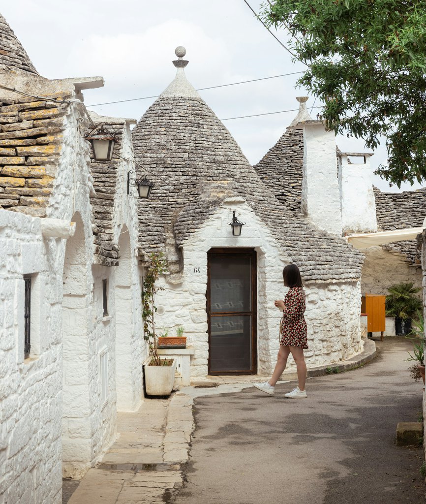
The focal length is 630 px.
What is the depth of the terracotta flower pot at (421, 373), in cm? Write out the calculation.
Opposite edges: (420, 365), (425, 385)
Real size ≈ 19.6 cm
Size in the image = √((425 − 420)² + (385 − 365)²) = 21 px
Distance from the camera = focal length × real size / size in the image = 630 × 19.6 / 21 = 588.0 cm
